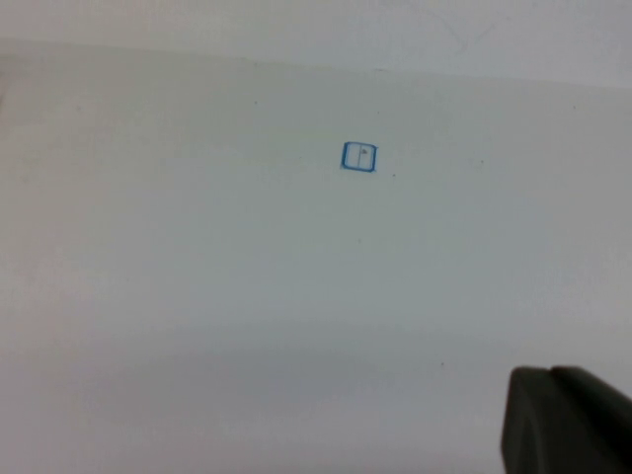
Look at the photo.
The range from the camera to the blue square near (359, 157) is 35.9 cm.
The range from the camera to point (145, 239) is 29.0 cm.
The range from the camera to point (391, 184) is 34.5 cm.
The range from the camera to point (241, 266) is 28.5 cm.
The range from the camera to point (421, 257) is 30.5 cm.
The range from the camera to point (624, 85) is 45.7 cm.
